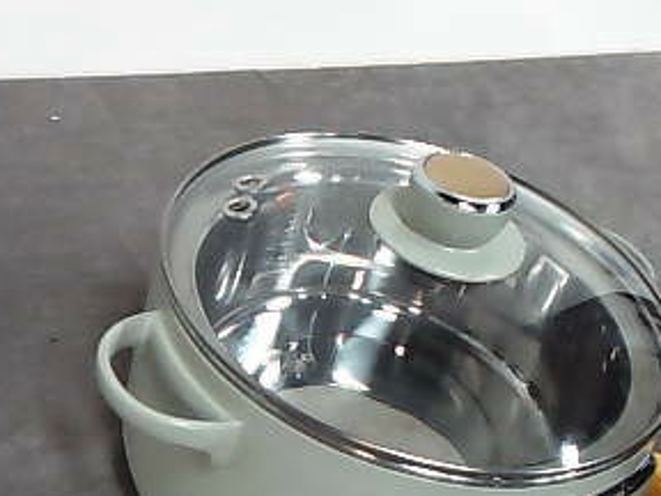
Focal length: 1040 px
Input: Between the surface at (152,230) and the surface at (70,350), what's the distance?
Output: approx 13.1 centimetres
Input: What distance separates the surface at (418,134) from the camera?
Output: About 87.7 centimetres.
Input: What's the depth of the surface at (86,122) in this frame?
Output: Close to 77.1 centimetres.
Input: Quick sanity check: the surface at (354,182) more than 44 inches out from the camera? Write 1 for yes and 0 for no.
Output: 0
